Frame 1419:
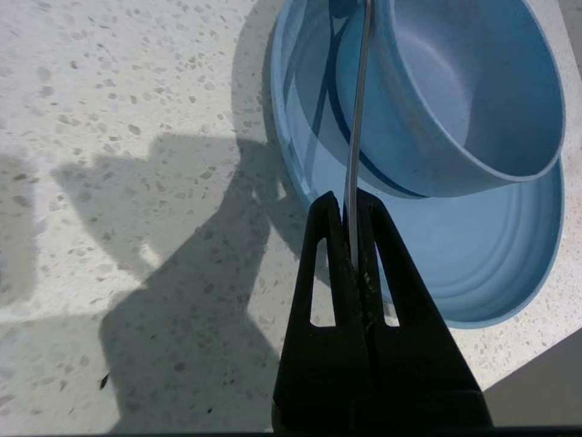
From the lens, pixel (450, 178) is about 0.165 m away.
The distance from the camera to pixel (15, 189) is 0.129 m.
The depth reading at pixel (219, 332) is 0.150 m.
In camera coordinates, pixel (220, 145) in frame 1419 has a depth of 0.164 m.
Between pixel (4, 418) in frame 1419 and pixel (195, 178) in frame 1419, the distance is 0.094 m.
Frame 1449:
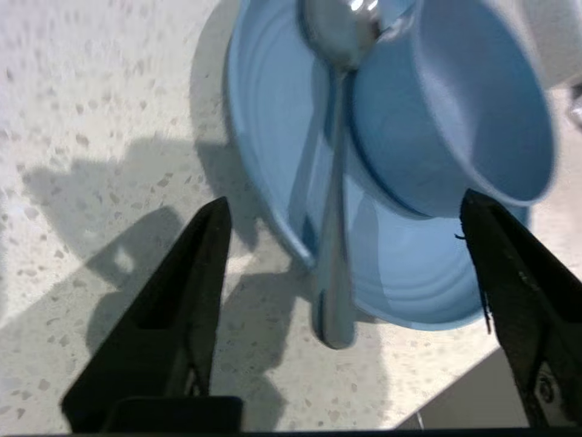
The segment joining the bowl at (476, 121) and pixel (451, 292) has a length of 0.113 m.
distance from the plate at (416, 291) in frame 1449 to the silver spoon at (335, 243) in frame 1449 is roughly 0.065 m
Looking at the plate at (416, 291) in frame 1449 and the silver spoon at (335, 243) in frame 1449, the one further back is the plate.
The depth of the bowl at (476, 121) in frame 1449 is 0.239 m.
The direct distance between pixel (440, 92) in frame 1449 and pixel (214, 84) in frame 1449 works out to 0.143 m.
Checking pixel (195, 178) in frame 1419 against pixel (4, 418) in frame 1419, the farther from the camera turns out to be pixel (195, 178) in frame 1419.
